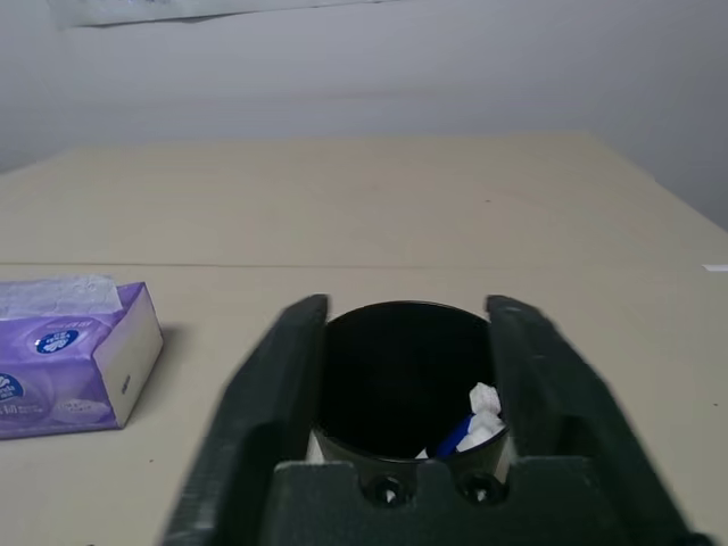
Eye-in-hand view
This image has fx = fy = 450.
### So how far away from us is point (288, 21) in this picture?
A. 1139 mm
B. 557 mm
A.

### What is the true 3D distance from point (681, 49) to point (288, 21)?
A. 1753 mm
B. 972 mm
B.

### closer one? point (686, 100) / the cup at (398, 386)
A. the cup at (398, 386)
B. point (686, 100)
A.

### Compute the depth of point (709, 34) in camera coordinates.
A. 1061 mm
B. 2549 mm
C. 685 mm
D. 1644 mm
A.

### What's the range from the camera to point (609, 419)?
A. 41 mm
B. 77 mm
B.

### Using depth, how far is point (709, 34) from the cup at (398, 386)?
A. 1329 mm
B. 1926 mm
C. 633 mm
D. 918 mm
A.

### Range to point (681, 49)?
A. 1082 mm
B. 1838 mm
A.

